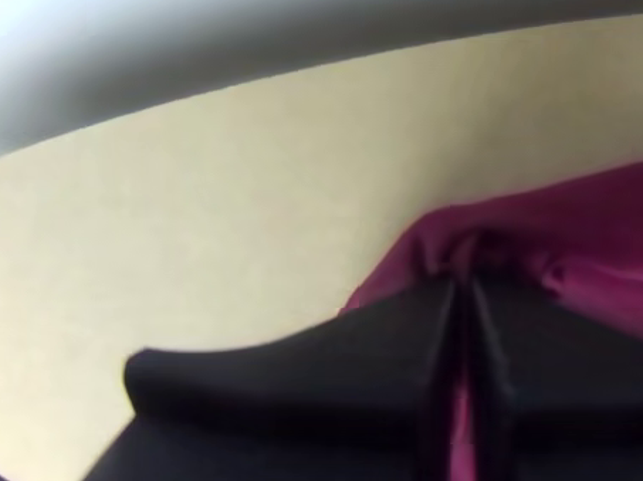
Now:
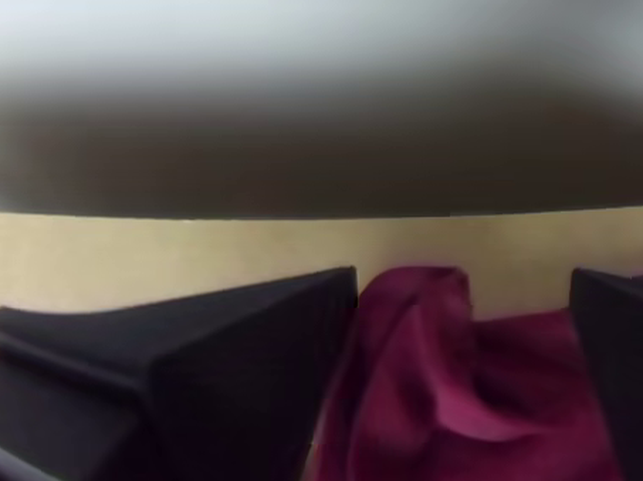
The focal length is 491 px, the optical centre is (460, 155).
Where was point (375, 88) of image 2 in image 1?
out of view
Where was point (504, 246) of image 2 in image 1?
[538, 57]
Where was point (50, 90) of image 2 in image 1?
[112, 42]
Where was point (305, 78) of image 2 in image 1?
out of view
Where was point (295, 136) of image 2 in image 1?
[351, 27]
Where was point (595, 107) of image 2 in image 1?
out of view
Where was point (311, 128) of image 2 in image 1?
[363, 15]
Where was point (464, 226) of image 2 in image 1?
[495, 43]
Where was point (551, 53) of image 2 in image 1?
out of view
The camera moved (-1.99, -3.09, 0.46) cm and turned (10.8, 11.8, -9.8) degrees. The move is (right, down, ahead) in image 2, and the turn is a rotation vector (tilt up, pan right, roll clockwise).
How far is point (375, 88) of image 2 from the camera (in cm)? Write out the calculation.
In image 1: out of view, so can't triangulate
Estimated depth ~ 26.5 cm
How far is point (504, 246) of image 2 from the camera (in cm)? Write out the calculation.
In image 1: (538, 57)
Lens distortion: small
Without the rotation = (538, 57) rotated by (-10.8, -11.8, 9.8) degrees = (443, 157)
Parallax in y = 157 - 246 = -89 px
Pixels from centre = 157 - 155 = 2 px
Depth = (focal length * move down - pixels from centre * move ahead) / parallax = (491 * (-3.09) - 2 * 0.46) / (-89) = (-1517.19 - 0.92) / (-89) = -1518.11 / (-89) = 17.1 cm
